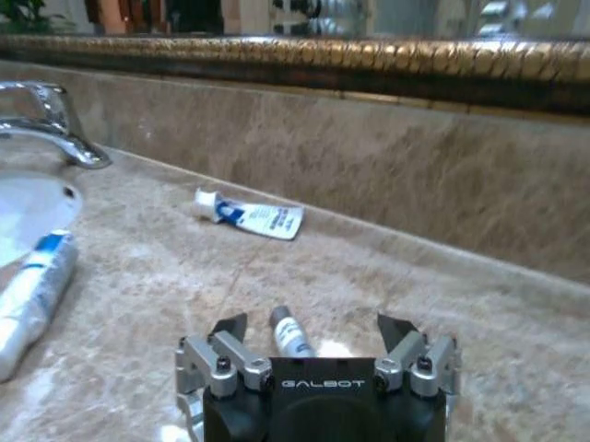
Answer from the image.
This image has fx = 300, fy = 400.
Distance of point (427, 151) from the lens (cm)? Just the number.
35.2

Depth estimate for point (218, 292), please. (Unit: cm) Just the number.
32.4

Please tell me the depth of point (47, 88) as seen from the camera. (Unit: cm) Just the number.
56.0

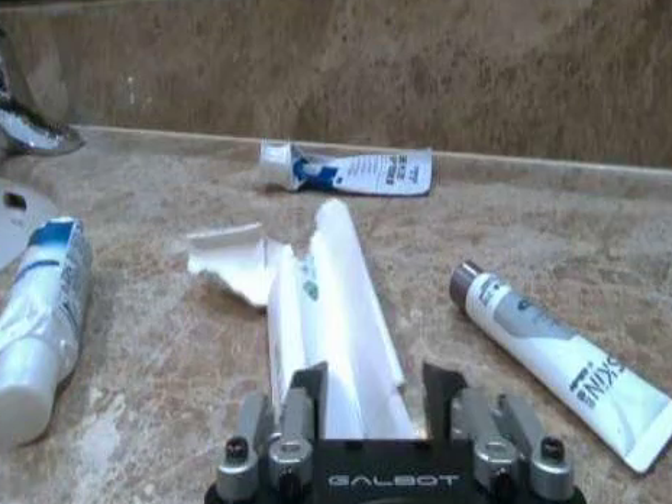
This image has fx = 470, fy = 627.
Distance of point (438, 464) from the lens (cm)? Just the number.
13.5

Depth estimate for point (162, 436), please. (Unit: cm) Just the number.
22.7

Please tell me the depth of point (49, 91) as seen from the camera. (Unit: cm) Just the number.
66.8

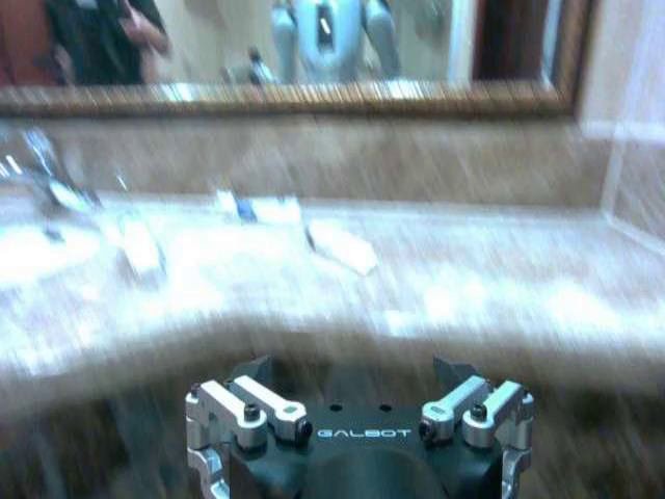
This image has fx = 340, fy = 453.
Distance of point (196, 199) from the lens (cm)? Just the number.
74.7

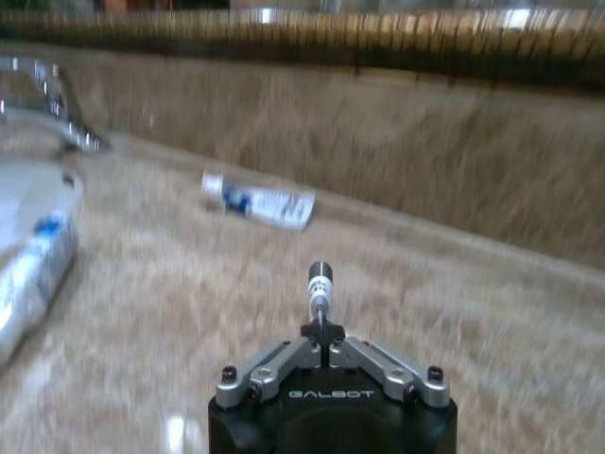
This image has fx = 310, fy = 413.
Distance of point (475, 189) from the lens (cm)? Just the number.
34.3

